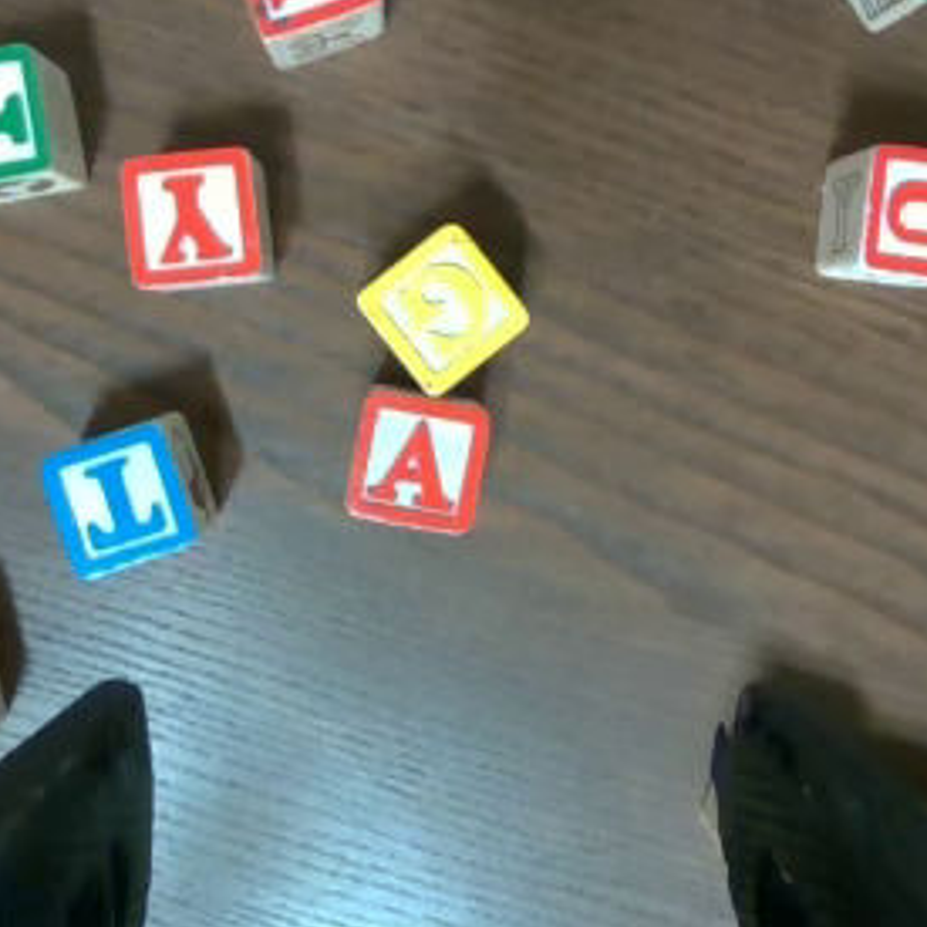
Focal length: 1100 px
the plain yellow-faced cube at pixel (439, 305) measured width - 3.0 centimetres
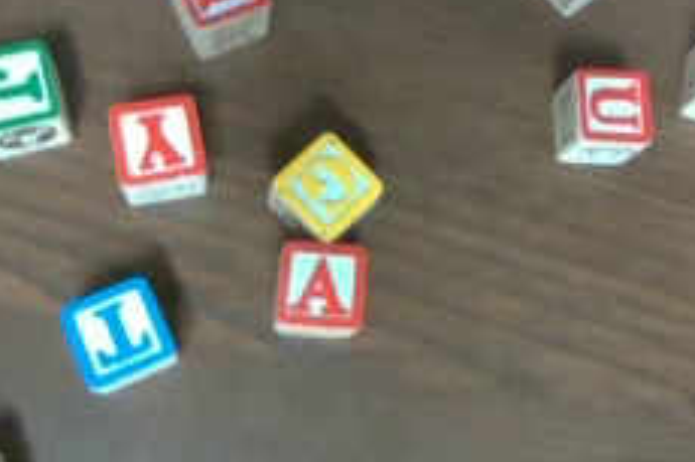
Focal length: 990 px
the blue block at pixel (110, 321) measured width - 3.0 centimetres
